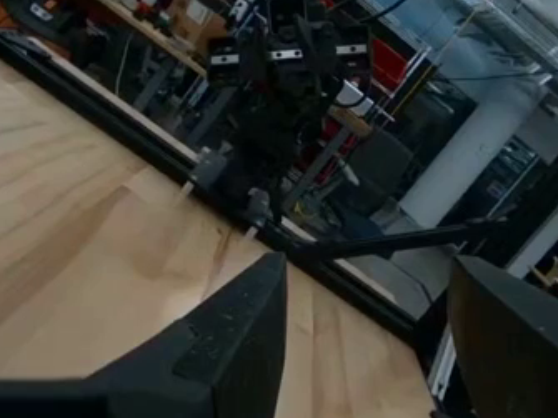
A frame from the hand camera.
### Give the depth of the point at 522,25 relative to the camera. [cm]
444

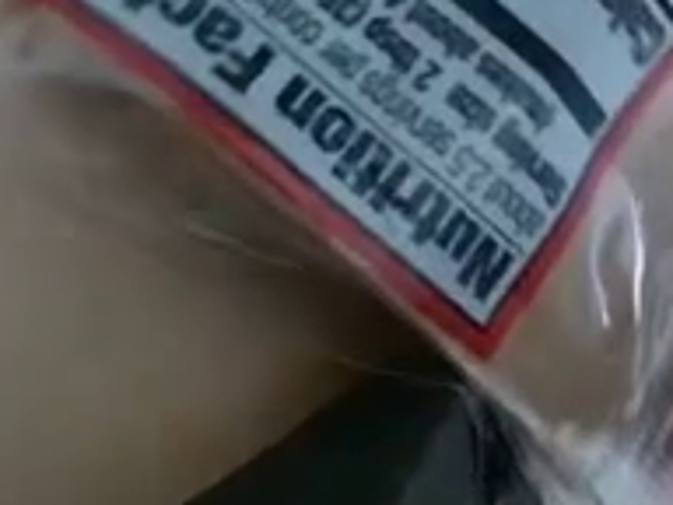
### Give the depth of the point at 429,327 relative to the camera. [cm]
9

